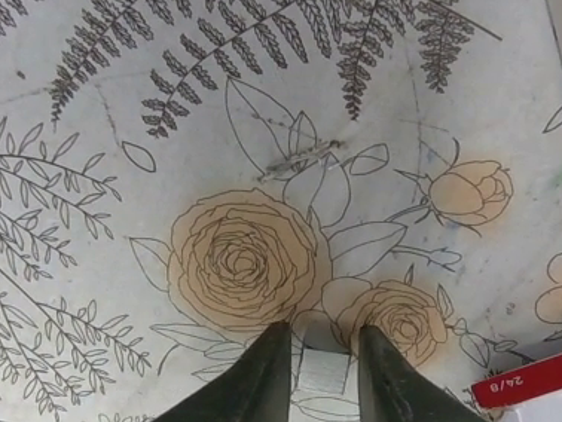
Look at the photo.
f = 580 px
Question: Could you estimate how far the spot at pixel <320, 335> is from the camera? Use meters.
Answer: About 0.149 meters

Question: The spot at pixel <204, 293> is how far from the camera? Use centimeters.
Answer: About 14.8 centimeters

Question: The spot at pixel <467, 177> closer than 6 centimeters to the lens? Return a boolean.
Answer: False

